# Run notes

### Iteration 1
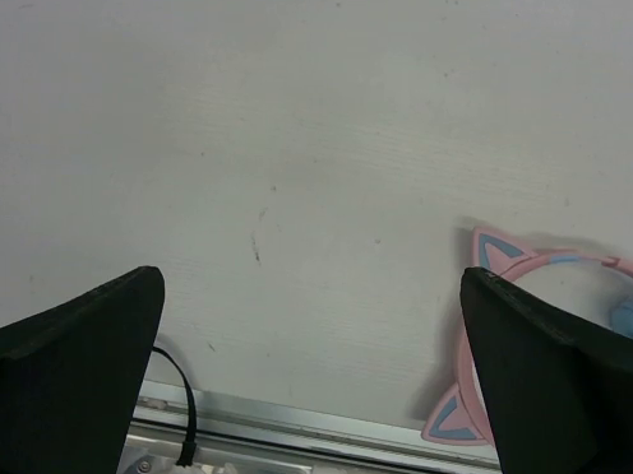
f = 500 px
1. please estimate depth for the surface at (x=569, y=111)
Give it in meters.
0.40

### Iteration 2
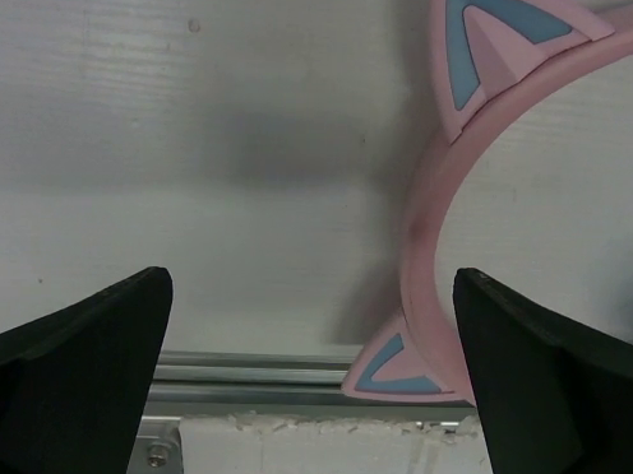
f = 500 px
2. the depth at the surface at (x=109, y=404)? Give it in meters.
0.11
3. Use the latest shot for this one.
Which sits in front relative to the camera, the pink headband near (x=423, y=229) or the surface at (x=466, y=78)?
surface at (x=466, y=78)

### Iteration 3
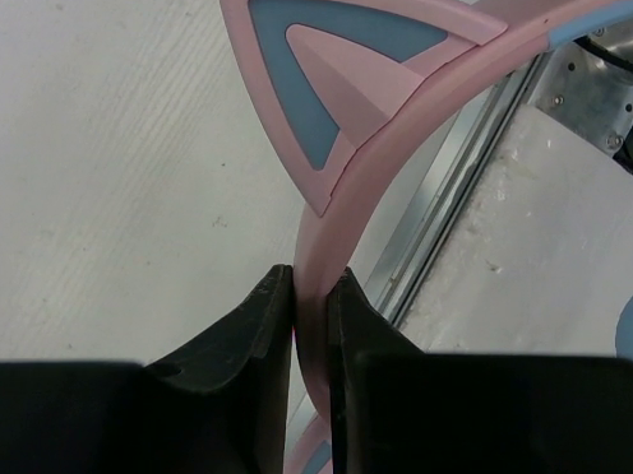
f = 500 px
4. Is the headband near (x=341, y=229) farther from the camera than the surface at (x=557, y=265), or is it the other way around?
surface at (x=557, y=265)
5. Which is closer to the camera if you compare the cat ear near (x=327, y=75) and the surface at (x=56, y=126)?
cat ear near (x=327, y=75)
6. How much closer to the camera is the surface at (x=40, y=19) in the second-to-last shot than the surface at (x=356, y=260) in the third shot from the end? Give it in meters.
0.24

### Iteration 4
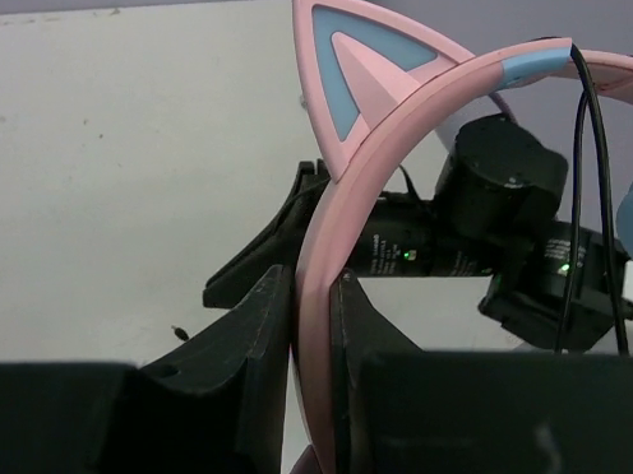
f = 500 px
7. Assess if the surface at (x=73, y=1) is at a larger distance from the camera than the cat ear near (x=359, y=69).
Yes.
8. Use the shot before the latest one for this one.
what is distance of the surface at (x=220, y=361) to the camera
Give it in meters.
0.08

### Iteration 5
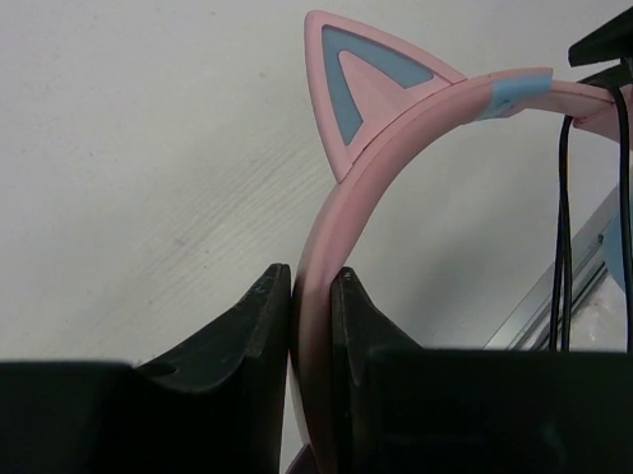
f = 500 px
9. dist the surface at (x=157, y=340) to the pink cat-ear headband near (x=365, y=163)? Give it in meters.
0.25
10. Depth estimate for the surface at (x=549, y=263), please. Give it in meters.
0.40
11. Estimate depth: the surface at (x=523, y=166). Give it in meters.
0.41
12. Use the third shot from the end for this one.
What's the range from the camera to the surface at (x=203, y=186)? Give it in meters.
0.34

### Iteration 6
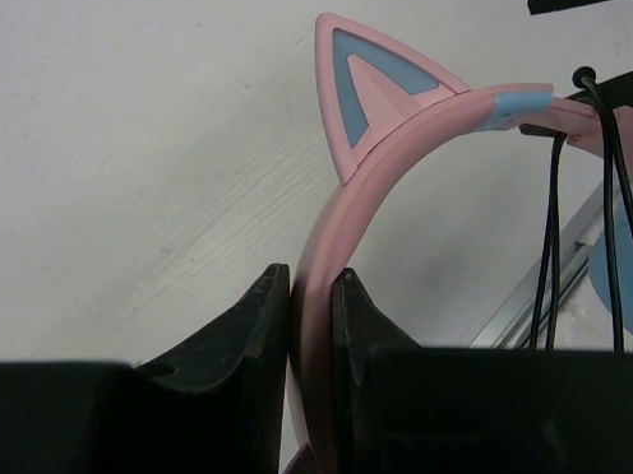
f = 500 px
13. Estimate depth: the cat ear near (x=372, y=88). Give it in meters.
0.14
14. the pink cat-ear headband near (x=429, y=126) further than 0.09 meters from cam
Yes.
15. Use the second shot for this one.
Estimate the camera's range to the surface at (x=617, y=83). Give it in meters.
0.17
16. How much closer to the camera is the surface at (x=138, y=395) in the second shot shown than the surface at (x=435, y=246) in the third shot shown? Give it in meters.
0.25
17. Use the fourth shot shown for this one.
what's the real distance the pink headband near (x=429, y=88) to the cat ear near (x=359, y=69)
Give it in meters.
0.02
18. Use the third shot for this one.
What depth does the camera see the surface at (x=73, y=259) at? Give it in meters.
0.33
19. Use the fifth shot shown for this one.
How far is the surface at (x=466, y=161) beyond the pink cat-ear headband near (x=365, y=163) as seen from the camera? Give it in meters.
0.27
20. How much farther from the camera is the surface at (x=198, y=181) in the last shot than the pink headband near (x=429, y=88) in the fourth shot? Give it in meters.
0.23
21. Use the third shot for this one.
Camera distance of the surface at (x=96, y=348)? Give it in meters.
0.34
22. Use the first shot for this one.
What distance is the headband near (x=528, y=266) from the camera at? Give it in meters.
0.38
